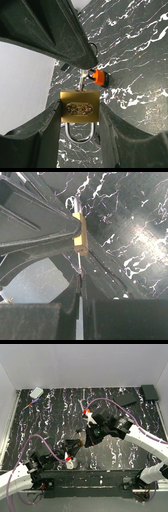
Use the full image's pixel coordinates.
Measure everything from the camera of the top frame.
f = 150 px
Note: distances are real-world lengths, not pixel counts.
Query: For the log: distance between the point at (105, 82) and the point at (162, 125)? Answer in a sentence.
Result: They're about 19.1 cm apart.
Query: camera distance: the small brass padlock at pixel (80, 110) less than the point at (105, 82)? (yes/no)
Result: yes
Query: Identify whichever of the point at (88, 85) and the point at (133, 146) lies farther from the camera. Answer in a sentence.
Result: My answer is the point at (88, 85).
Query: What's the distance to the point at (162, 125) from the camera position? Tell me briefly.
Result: About 27.2 cm.
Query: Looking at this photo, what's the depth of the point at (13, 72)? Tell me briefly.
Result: Maybe 70.5 cm.
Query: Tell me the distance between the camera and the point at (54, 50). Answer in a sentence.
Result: It's 12.2 cm away.
